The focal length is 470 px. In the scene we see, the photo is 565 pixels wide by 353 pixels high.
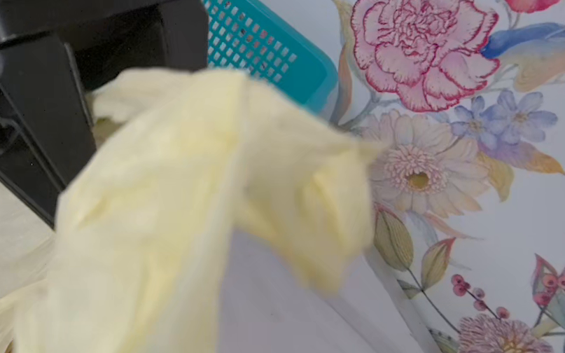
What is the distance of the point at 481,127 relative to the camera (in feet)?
1.774

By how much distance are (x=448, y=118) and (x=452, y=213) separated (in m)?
0.092

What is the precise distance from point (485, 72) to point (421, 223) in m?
0.159

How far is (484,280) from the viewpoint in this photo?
563 mm

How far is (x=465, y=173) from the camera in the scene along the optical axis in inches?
21.94

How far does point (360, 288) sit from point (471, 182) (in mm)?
145

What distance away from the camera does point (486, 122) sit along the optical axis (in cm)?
53.6

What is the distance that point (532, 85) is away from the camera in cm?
50.7

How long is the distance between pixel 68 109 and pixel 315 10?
1.848ft

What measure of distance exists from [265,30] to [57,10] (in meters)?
0.462

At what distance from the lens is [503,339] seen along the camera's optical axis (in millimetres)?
563

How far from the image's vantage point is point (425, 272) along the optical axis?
1.974ft

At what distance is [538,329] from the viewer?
54.1cm

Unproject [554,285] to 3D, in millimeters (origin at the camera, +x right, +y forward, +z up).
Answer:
(224, 526, -90)

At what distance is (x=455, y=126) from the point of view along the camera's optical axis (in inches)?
21.90

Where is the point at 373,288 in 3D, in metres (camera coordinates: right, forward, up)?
(0.086, 0.566, -0.110)

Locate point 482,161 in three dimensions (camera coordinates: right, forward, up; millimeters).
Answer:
(178, 545, 15)
